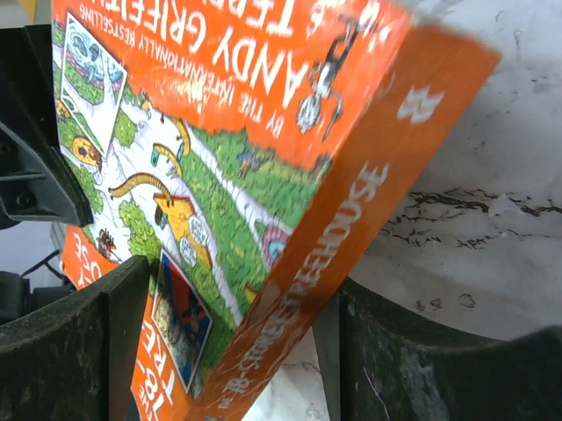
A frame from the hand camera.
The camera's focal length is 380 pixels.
fingertip-to-orange book near [259, 113] lateral offset: 1.0 cm to the right.
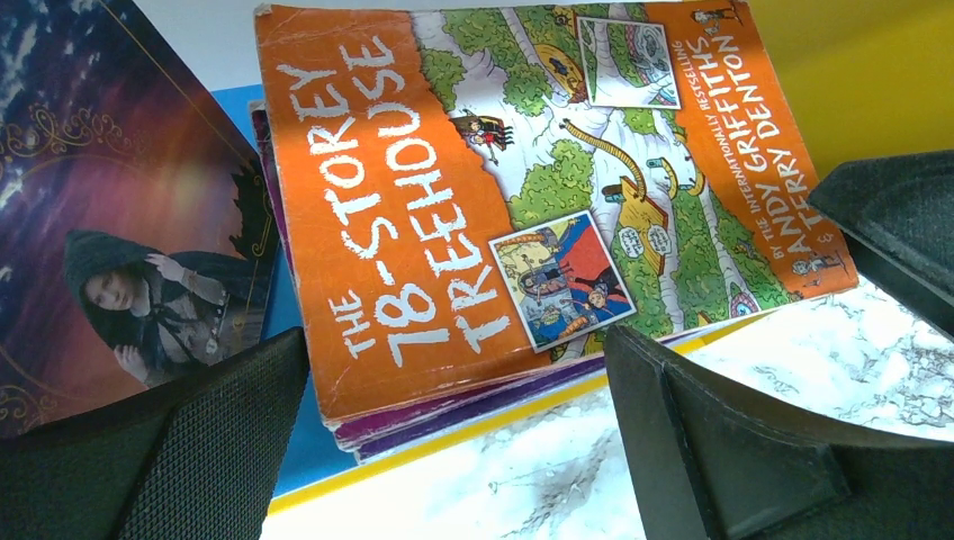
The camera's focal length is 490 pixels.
fingertip-to-orange book near [548, 173] lateral offset: 3.0 cm to the right.
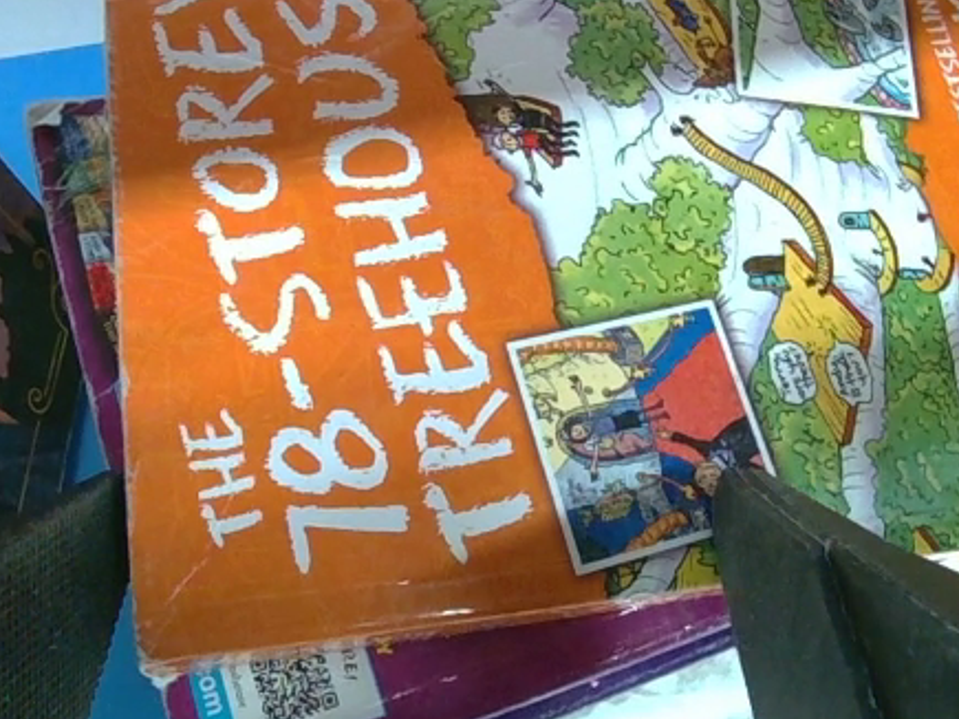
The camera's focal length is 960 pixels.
fingertip-to-orange book near [640, 195] lateral offset: 3.6 cm to the right.
